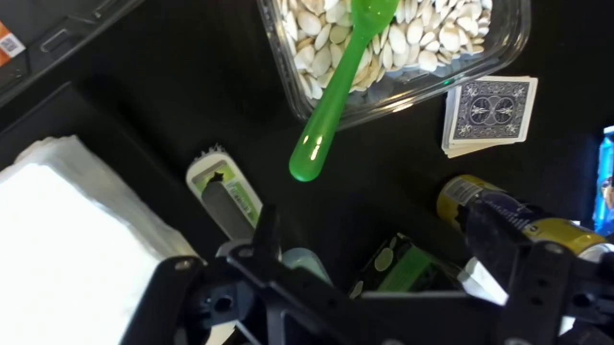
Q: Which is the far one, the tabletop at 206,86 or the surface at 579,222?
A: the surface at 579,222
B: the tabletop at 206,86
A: A
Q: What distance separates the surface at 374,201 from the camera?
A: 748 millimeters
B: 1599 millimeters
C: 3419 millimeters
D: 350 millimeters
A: D
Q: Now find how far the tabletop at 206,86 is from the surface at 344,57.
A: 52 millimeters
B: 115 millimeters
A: B
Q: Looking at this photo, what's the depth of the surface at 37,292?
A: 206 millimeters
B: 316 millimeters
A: A
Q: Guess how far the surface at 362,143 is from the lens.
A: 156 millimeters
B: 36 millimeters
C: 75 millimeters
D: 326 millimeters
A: D
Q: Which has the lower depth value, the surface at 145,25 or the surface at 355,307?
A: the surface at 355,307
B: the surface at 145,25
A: A
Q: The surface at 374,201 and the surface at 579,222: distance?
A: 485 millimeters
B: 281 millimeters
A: B
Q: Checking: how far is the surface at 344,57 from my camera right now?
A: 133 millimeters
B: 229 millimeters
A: B
